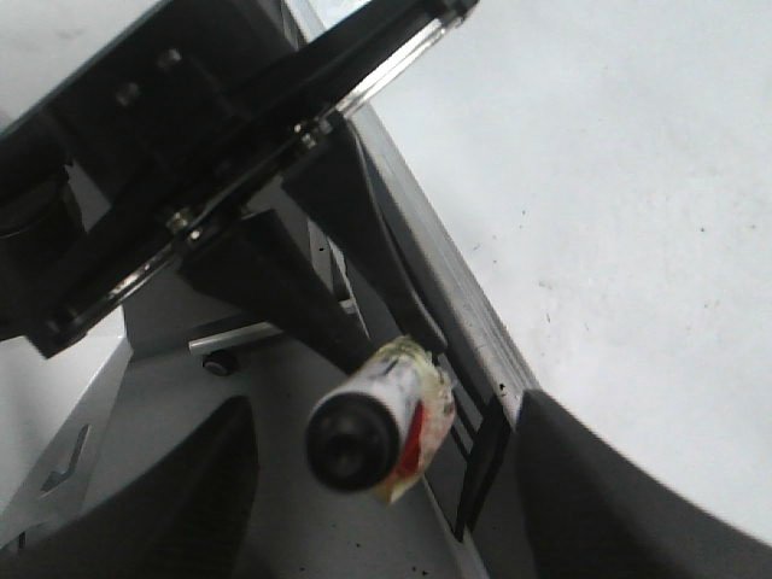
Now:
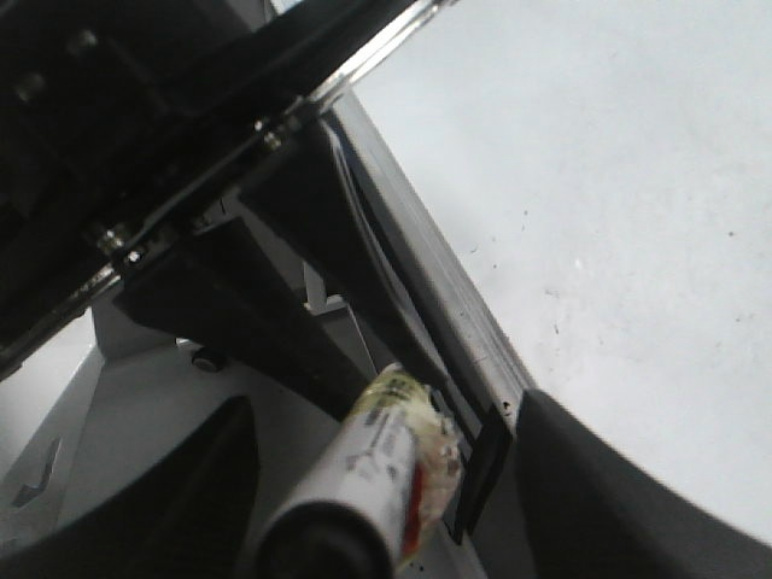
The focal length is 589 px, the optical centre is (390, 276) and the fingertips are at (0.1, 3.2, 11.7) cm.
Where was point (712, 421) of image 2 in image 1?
[681, 396]
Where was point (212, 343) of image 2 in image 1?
[254, 308]
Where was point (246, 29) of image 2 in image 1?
[291, 48]
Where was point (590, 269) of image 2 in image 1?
[579, 263]
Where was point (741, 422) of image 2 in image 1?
[706, 397]
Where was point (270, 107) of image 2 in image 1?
[306, 114]
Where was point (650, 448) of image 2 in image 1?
[627, 423]
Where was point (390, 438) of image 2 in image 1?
[400, 371]
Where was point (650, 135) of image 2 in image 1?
[635, 141]
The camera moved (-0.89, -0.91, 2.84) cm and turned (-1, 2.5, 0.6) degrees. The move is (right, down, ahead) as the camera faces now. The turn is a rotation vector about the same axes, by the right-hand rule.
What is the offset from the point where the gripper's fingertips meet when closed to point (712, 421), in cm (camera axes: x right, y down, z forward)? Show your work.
Same point in image 1: (681, 396)
Lens distortion: small
Without the rotation = (681, 396) rotated by (1, -2.5, -0.6) degrees = (650, 380)
Parallax in x = 650 - 712 = -62 px
Pixels from centre = 650 - 390 = 260 px
Depth = (focal length × move right - pixels from centre × move ahead) / parallax = (589 × (-0.89) - 260 × 2.84) / (-62) = (-524.21 - 738.4) / (-62) = -1262.61 / (-62) = 20.4 cm
Right of the camera ≈ 11.0 cm
Down from the camera ≈ 4.9 cm
Offset = (right, down, depth) - fingertips = (11.0, 4.9, 20.4) - (0.1, 3.2, 11.7) = (10.9, 1.7, 8.7) cm
Between the fingers? no
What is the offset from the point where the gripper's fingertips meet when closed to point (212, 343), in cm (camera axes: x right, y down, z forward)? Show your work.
Same point in image 1: (254, 308)
Lens distortion: small
Without the rotation = (254, 308) rotated by (1, -2.5, -0.6) degrees = (227, 300)
Parallax in y = 300 - 343 = -43 px
Pixels from centre = 300 - 276 = 24 px
Depth = (focal length × move down - pixels from centre × move ahead) / parallax = (589 × (-0.91) - 24 × 2.84) / (-43) = (-535.99 - 68.16) / (-43) = -604.15 / (-43) = 14.0 cm
Right of the camera = (x - centre x) × depth / focal length = (212 - 390) × 14.0 / 589 = -4.2 cm
Down from the camera = (y - centre y) × depth / focal length = (343 - 276) × 14.0 / 589 = 1.6 cm
Offset = (right, down, depth) - fingertips = (-4.2, 1.6, 14.0) - (0.1, 3.2, 11.7) = (-4.3, -1.6, 2.3) cm
Between the fingers? no
